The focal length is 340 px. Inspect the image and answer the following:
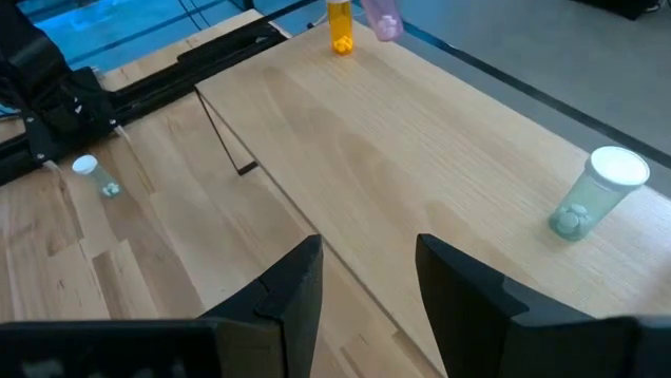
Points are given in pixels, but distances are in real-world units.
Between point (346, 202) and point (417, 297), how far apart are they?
8.2 centimetres

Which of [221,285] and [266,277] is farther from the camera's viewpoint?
[221,285]

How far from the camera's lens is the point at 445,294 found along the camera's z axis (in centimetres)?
8.1

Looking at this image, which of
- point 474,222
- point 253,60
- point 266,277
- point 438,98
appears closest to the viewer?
point 266,277

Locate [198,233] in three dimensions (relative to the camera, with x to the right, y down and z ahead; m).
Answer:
(-0.167, 0.055, 0.420)

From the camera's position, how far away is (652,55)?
5.831 feet

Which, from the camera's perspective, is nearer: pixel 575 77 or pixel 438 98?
pixel 438 98

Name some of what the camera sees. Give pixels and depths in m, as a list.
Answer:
- orange bottle (341, 25): 0.343 m

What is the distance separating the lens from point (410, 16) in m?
2.24

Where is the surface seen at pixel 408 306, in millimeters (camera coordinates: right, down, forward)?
(43, 69, 200)

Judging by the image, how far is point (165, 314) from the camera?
0.36 m

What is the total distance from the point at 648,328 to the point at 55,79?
64.0 cm

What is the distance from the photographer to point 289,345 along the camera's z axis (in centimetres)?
6.5

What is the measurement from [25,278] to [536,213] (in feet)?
1.78

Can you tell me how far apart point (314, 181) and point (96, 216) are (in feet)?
1.18

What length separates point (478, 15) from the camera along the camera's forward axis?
2163 millimetres

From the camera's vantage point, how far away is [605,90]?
1.67m

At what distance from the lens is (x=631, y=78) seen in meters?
1.69
